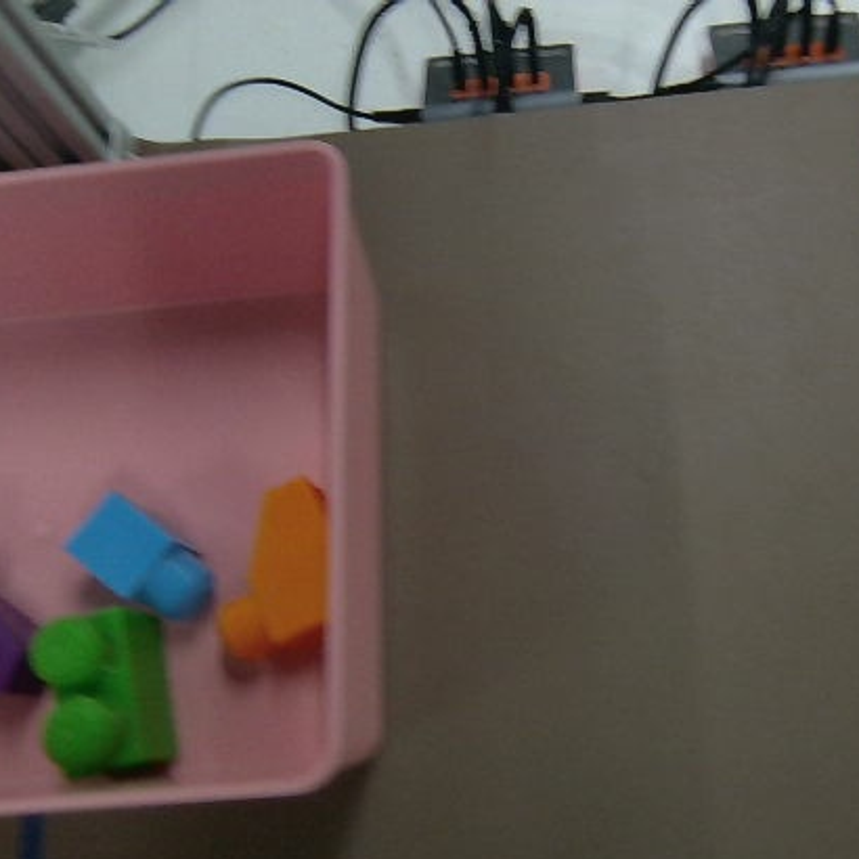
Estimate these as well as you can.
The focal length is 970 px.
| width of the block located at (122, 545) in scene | 3.2 centimeters |
